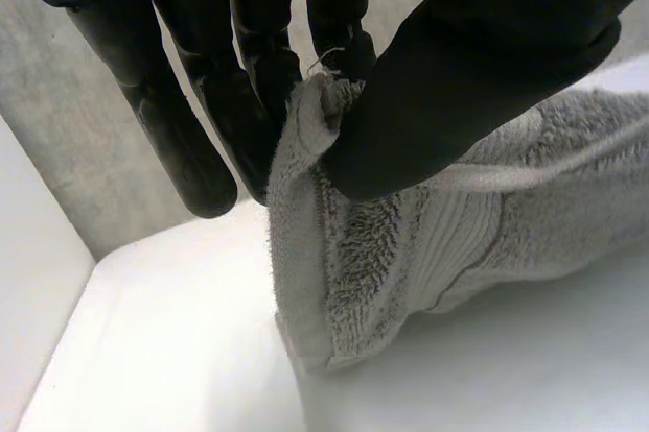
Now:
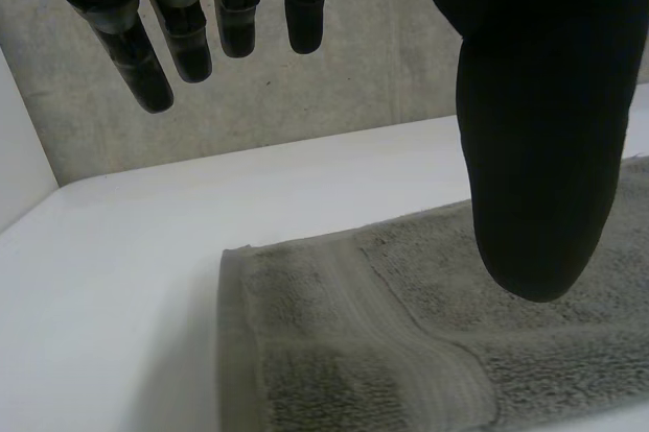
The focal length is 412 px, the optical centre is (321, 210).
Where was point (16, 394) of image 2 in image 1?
out of view
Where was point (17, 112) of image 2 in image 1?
[50, 207]
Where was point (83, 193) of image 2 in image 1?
[121, 267]
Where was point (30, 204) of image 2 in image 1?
[79, 285]
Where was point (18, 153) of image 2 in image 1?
[60, 244]
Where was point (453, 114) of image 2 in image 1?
hidden
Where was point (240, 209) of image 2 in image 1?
[269, 270]
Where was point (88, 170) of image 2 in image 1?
[117, 241]
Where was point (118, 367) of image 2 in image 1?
out of view
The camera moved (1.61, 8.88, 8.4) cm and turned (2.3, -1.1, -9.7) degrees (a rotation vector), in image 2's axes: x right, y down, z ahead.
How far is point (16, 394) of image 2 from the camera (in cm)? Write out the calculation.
Match in image 1: out of view, so can't triangulate
Depth: about 22.8 cm
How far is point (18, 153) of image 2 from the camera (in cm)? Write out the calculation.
Match in image 1: (60, 244)
Lens distortion: small
Without the rotation = (60, 244) rotated by (-2.3, 1.1, 9.7) degrees = (67, 217)
Parallax in y = 217 - 153 = 64 px
Pixels from centre = 217 - 210 = 7 px
Depth = (focal length * move down - pixels from centre * move ahead) / parallax = (412 * 8.88 - 7 * 8.4) / 64 = (3658.56 - 58.8) / 64 = 3599.76 / 64 = 56.2 cm
